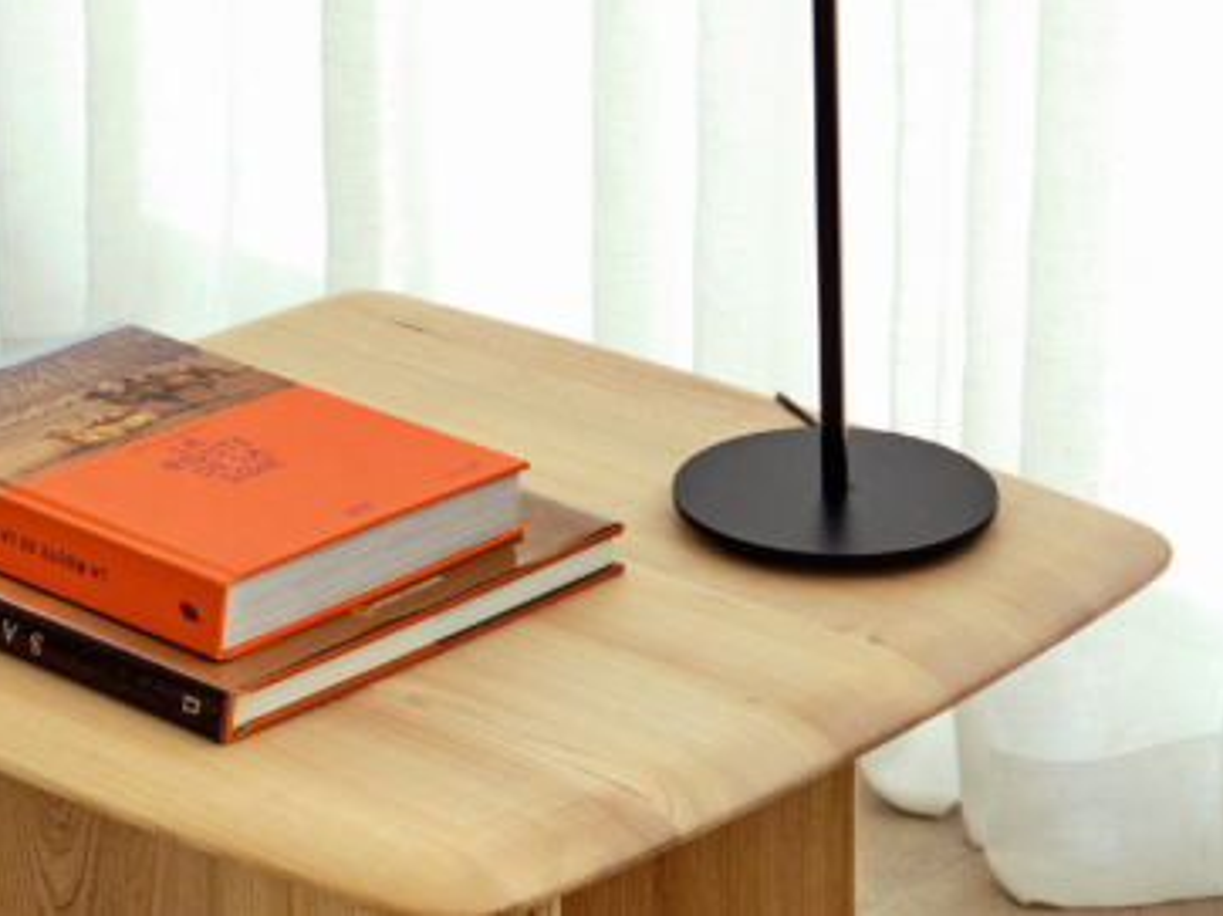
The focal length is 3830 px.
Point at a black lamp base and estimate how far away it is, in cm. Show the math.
Position in the image: (846, 532)
Opposite edges: (677, 495), (994, 505)
Size in pixels = sqrt((994 - 677)^2 + (505 - 495)^2) = 317 px
Physical size ≈ 15.5 cm
Distance from the camera = focal length * physical size / size in pixels = 3830 * 15.5 / 317 = 187.3 cm
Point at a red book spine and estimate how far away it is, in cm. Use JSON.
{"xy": [21, 542], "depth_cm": 175.6}
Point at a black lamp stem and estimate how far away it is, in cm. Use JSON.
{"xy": [829, 214], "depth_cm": 185.1}
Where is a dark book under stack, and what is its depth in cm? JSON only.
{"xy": [173, 525], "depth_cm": 172.5}
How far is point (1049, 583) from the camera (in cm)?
179.6
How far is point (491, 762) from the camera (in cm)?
164.7
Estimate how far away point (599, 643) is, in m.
1.749
